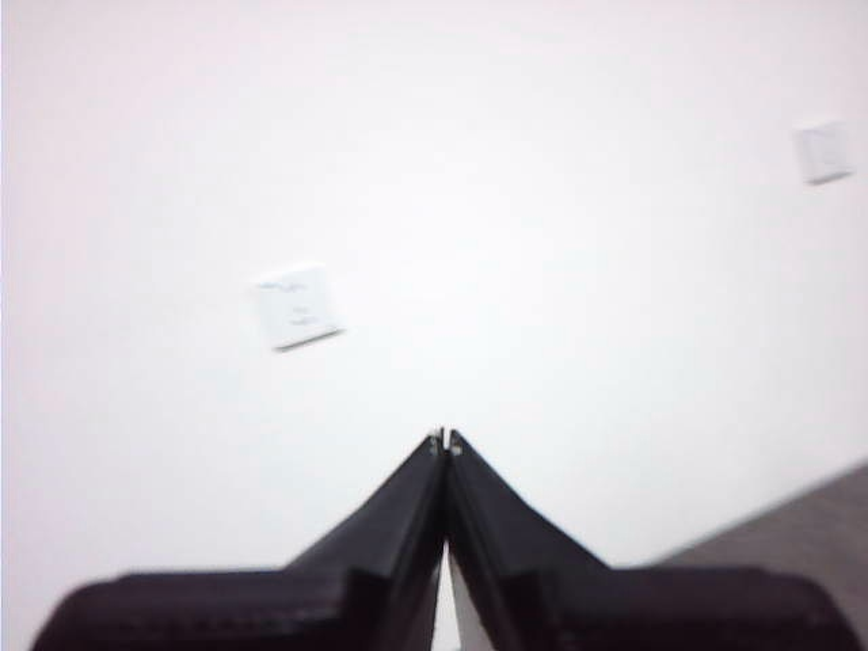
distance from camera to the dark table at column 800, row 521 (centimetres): 90.0
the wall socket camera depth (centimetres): 78.1
